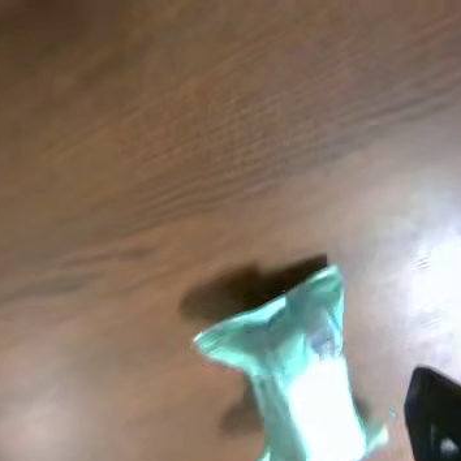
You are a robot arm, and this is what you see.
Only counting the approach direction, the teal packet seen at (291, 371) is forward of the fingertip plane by 9 cm.
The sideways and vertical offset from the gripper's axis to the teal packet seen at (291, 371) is 4 cm right and 8 cm down.
